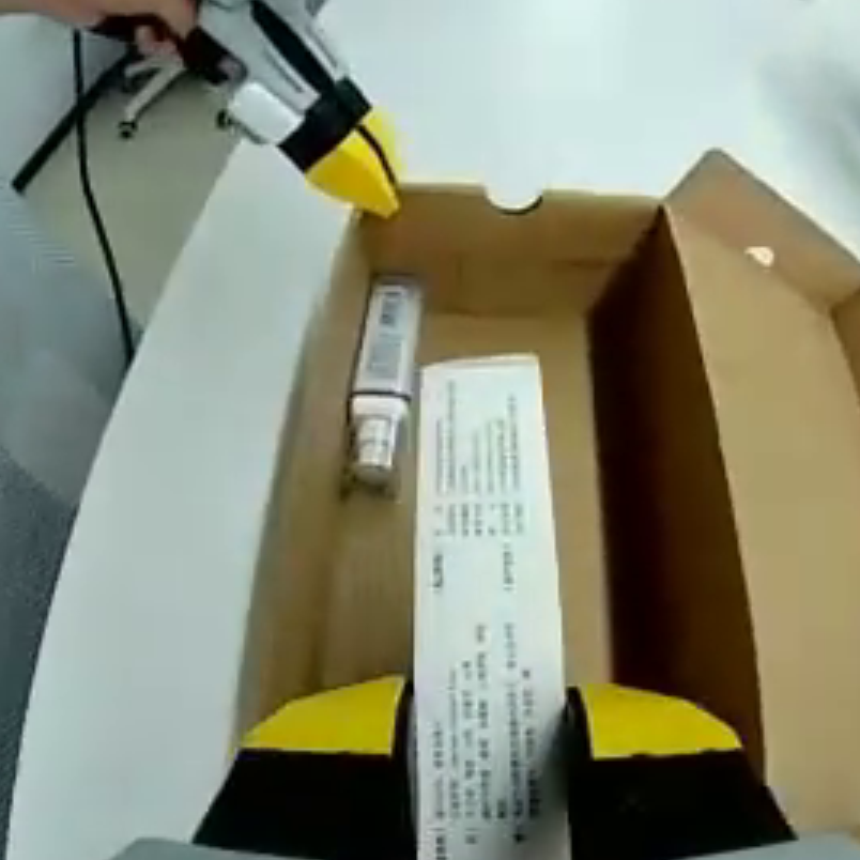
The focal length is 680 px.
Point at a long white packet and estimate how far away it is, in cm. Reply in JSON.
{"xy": [486, 627], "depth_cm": 11.1}
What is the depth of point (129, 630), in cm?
26.4
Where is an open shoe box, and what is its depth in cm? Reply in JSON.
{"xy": [816, 463], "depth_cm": 28.3}
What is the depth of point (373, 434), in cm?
30.7
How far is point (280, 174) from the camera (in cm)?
46.3
